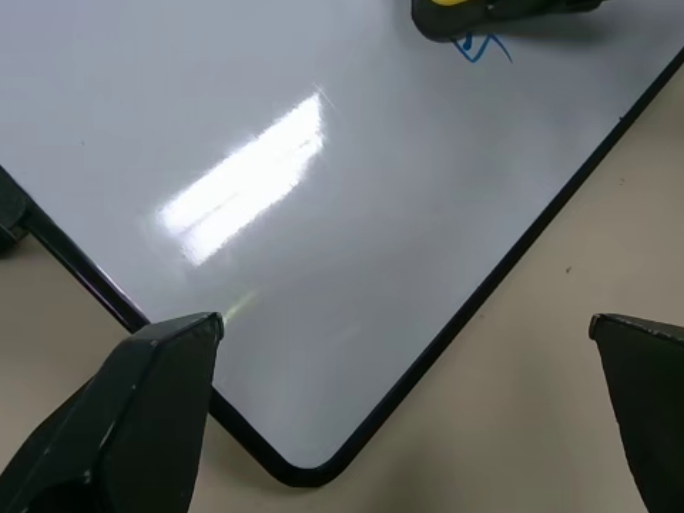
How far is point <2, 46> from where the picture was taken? It's 12.5 centimeters away.
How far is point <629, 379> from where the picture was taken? It's 9.0 centimeters away.
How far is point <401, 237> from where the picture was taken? It's 15.5 centimeters away.
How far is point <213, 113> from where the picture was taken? It's 14.1 centimeters away.
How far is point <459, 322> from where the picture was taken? It's 15.5 centimeters away.
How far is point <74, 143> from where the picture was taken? It's 12.7 centimeters away.
